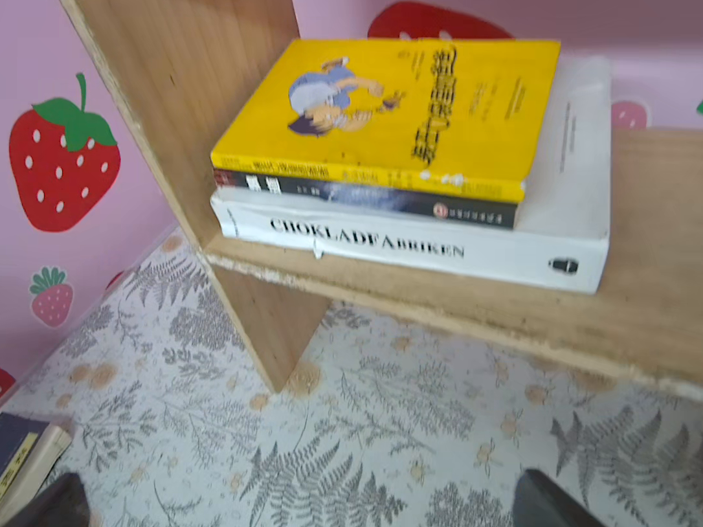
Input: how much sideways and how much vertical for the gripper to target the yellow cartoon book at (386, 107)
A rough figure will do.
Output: 6 cm to the right, then 4 cm up
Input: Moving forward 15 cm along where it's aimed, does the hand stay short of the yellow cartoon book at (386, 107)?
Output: Yes
